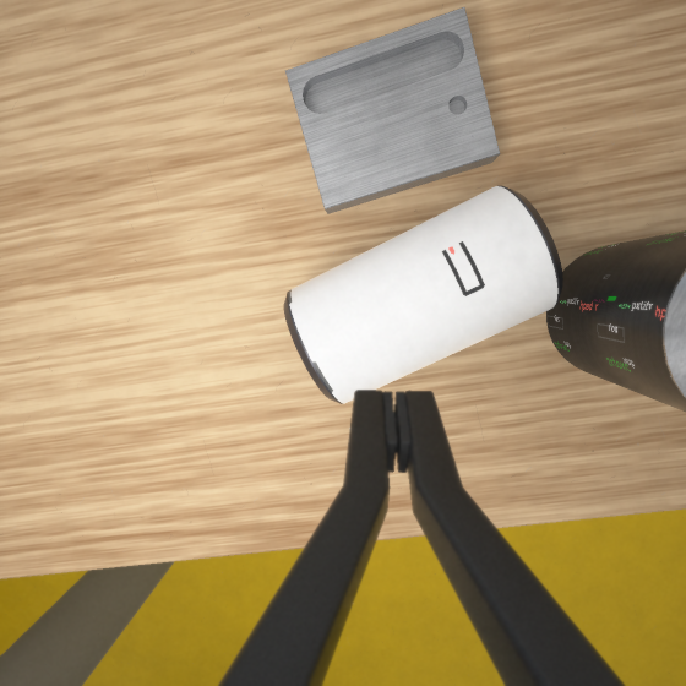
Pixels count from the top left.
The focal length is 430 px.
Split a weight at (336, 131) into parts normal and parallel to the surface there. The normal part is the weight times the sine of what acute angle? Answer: ~90°
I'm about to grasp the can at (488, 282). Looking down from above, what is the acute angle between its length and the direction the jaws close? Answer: ~27°
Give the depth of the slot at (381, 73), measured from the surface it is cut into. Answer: ~0.8 cm
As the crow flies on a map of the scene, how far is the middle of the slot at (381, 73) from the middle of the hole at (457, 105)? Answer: ~4.3 cm
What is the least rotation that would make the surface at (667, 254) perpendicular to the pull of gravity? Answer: ~90°
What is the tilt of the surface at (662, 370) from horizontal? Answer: ~90°
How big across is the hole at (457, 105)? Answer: ~0.9 cm
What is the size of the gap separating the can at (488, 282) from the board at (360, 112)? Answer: ~2.1 cm
